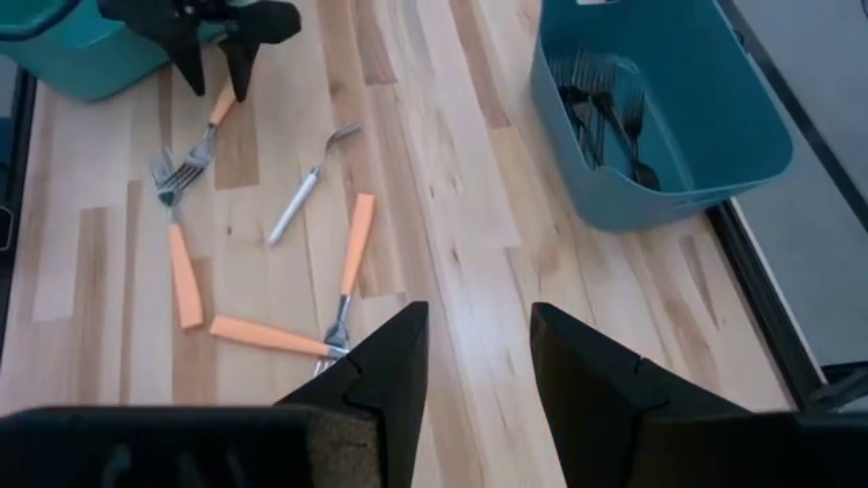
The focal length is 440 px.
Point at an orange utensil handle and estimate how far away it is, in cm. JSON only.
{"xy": [248, 332], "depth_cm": 40.7}
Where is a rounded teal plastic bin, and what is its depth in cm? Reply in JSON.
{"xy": [715, 144], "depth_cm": 47.9}
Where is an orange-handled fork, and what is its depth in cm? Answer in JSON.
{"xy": [362, 214], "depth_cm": 46.1}
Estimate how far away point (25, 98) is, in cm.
48.9
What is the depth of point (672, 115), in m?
0.530
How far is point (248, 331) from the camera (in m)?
0.408
